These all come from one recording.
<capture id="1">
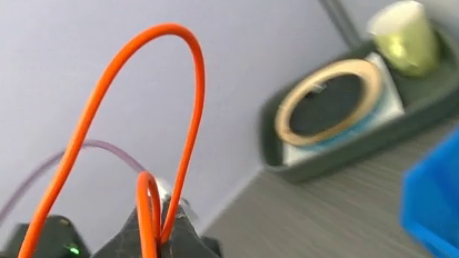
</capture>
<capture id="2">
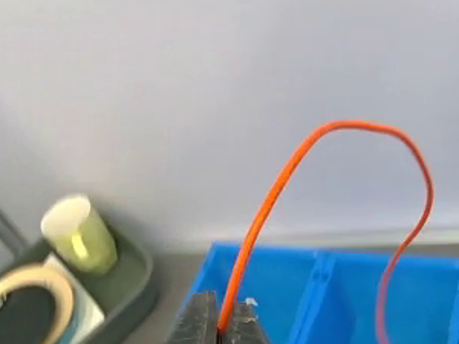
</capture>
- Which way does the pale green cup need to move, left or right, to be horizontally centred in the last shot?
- right
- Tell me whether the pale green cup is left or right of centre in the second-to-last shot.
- right
